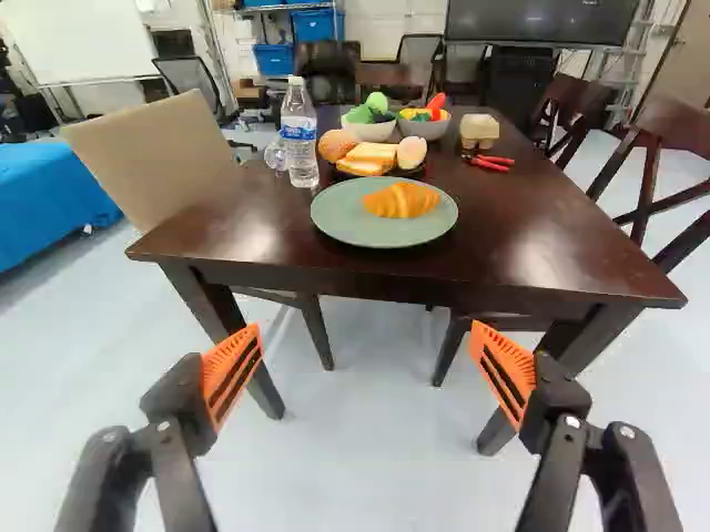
the worktop located at (533,221) camera distance - 452 mm
farthest of the green plate located at (344,218) and the point at (456,458) - the point at (456,458)
depth to the croissant located at (401,201) - 442 mm
estimated depth of the point at (327,69) - 2586 mm
farther from viewpoint the point at (435,336) vs the point at (287,468) - the point at (435,336)
the point at (217,402) or the point at (484,305) farther away - the point at (484,305)
distance between the green plate located at (344,218) and the worktop located at (533,221) - 322 mm
depth to the point at (252,106) - 3512 mm
